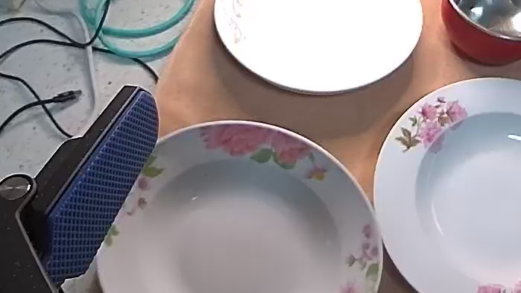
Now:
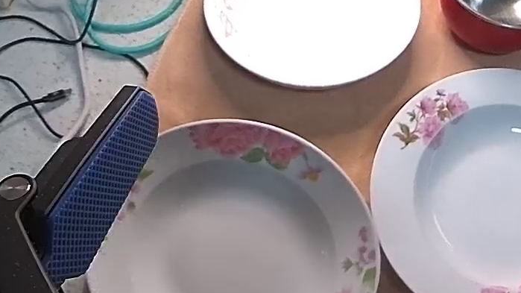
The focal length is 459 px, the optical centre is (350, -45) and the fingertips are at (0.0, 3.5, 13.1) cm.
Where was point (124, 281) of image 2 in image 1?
[134, 274]
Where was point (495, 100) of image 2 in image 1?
[492, 108]
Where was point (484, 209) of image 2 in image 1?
[482, 210]
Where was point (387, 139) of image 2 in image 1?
[390, 142]
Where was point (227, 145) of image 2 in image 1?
[236, 145]
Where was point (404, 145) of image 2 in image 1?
[405, 149]
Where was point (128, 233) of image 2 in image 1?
[139, 228]
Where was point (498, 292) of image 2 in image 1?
[494, 289]
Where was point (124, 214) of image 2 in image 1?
[134, 210]
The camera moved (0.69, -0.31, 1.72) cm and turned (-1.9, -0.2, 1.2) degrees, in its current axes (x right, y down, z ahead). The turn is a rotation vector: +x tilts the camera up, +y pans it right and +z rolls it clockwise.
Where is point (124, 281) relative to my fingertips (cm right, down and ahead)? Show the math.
Match in image 1: (134, 274)
Lens distortion: too large to triangulate
Depth: about 19.8 cm
Right of the camera: about -13.5 cm
Down from the camera: about 19.5 cm
From the fingertips = (right, down, depth) - fingertips = (-13.5, 19.5, 19.8) - (0.0, 3.5, 13.1) = (-13.5, 16.0, 6.7) cm
Between the fingers? no
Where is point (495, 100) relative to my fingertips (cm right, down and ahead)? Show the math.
Match in image 1: (492, 108)
Lens distortion: too large to triangulate
Depth: about 32.4 cm
Right of the camera: about 11.0 cm
Down from the camera: about 11.0 cm
From the fingertips = (right, down, depth) - fingertips = (11.0, 11.0, 32.4) - (0.0, 3.5, 13.1) = (11.0, 7.5, 19.3) cm
Between the fingers? no
